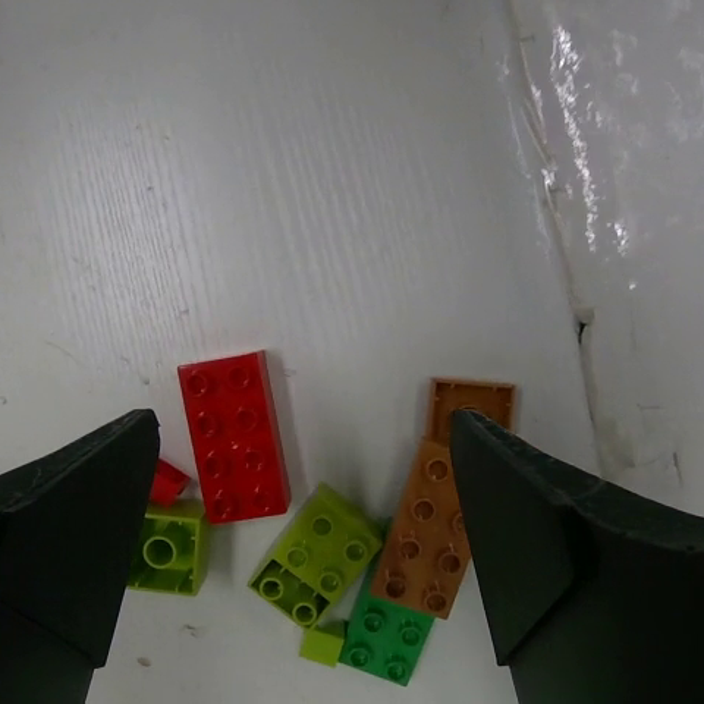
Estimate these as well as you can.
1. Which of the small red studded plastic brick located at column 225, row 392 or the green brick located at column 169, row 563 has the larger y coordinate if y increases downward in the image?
the green brick
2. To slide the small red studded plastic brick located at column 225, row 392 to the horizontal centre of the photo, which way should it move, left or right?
right
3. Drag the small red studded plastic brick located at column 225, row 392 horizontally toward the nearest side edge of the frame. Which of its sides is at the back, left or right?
right
